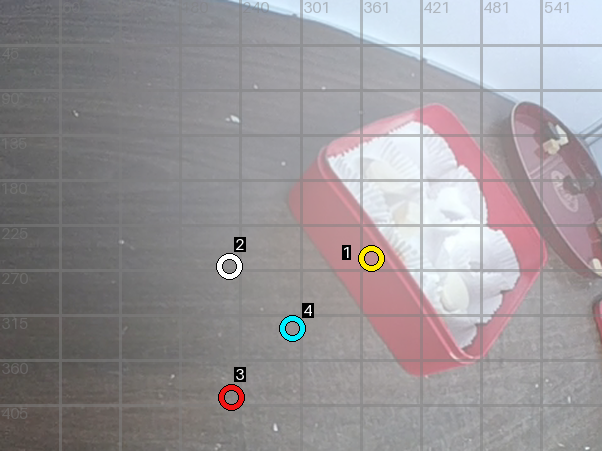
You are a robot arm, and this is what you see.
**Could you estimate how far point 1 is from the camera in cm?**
Depth: 27.8 cm.

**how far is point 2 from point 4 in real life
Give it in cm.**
Roughly 5.9 cm in a straight line.

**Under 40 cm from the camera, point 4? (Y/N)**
Y

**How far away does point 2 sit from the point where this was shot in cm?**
Point 2 sits about 28.0 cm away.

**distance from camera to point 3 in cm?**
24.0 cm.

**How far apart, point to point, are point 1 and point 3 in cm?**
Around 12.7 cm, point to point.

